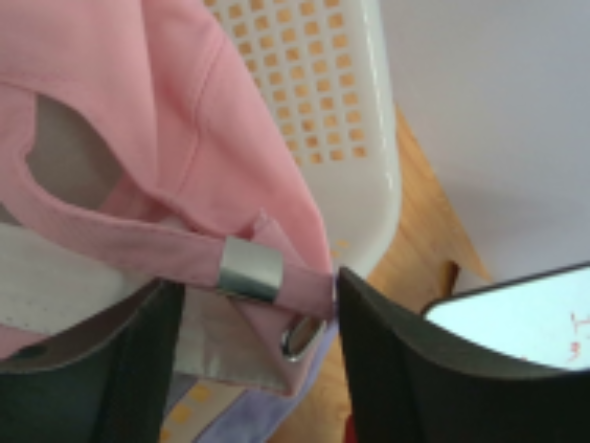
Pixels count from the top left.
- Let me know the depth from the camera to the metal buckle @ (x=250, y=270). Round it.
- 5 inches
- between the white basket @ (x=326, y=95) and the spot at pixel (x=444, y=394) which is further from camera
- the white basket @ (x=326, y=95)
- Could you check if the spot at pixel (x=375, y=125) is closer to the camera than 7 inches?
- no
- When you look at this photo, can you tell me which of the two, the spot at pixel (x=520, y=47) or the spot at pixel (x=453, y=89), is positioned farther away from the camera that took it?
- the spot at pixel (x=453, y=89)
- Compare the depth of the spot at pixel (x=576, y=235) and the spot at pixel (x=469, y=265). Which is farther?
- the spot at pixel (x=469, y=265)
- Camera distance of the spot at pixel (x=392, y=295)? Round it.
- 20 inches
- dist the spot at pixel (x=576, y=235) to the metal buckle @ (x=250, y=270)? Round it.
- 26 inches
